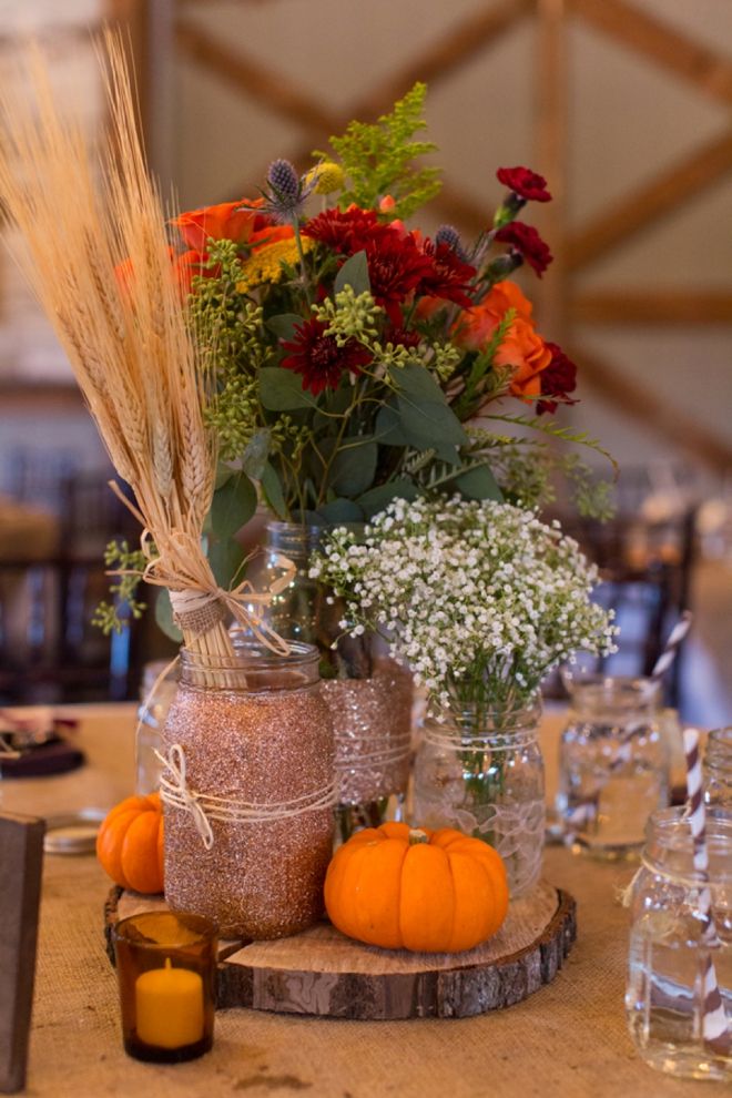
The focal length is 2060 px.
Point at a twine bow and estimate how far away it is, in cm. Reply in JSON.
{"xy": [202, 585], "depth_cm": 114.6}
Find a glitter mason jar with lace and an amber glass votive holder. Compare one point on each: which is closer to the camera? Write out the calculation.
Glitter mason jar with lace: pixel (347, 688), depth ~ 125.2 cm
Amber glass votive holder: pixel (166, 985), depth ~ 106.2 cm
Depths: 106.2 < 125.2
Answer: amber glass votive holder
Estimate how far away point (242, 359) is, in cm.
122.3
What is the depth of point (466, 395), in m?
1.24
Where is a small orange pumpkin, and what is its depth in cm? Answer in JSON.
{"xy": [416, 890], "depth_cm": 112.9}
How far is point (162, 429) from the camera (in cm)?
110.4
